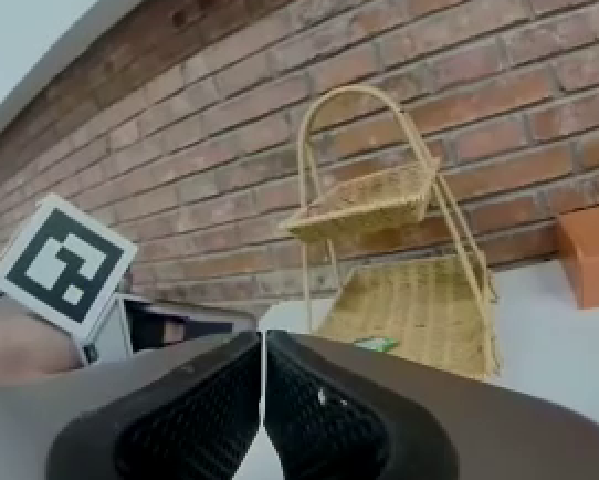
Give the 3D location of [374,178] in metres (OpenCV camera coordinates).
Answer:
(0.112, -0.089, 0.488)

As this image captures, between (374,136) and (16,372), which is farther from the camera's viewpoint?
(374,136)

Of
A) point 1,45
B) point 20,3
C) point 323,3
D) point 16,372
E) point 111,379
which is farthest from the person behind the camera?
point 1,45

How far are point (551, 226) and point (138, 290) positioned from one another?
3.126 feet

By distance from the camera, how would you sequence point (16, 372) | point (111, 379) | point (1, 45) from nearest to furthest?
1. point (111, 379)
2. point (16, 372)
3. point (1, 45)

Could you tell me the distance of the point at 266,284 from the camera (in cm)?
70.6

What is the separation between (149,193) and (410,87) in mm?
610

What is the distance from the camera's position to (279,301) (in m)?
0.711

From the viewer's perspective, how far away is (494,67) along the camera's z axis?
0.420 meters

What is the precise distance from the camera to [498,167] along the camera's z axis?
1.554 feet

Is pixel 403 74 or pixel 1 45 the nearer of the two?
pixel 403 74

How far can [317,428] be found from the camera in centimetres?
9.0

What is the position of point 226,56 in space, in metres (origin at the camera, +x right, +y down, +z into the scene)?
(-0.133, -0.341, 0.551)

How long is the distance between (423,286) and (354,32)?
417mm

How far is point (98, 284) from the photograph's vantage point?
0.174 m

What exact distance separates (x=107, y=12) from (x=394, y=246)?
0.714 m

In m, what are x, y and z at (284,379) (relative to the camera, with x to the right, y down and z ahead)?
(-0.004, 0.043, 0.104)

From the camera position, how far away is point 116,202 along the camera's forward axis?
2.622 ft

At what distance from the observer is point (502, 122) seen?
1.465 ft

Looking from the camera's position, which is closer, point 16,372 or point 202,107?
point 16,372

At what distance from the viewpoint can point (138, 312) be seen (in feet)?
0.660

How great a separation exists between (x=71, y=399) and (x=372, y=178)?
18.51 inches

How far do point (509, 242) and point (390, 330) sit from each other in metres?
0.243
